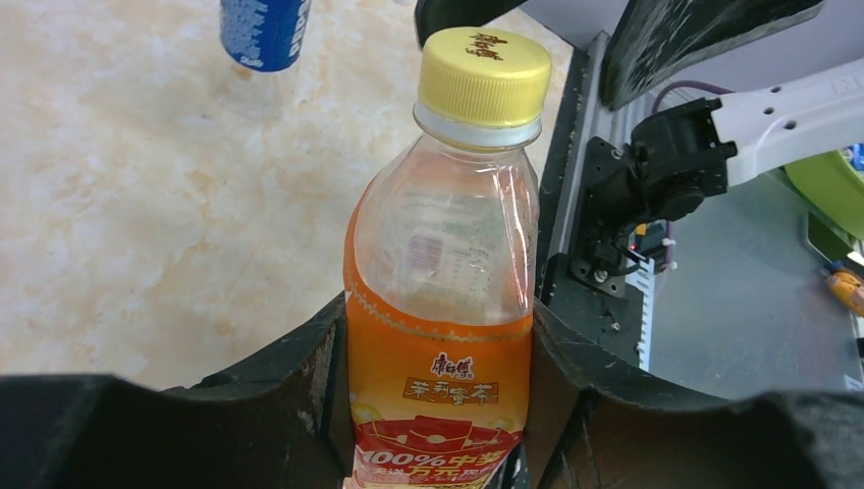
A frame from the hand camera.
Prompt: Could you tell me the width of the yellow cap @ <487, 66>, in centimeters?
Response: Looks like 2.8 centimeters.

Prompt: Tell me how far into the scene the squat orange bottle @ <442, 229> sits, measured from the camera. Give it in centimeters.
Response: 10.4 centimeters, roughly.

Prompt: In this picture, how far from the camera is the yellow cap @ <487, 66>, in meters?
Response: Somewhere near 0.090 meters.

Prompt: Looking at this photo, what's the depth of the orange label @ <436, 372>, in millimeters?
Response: Roughly 108 millimeters.

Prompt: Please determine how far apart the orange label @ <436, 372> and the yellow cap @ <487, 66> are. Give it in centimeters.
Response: ~7.1 centimeters

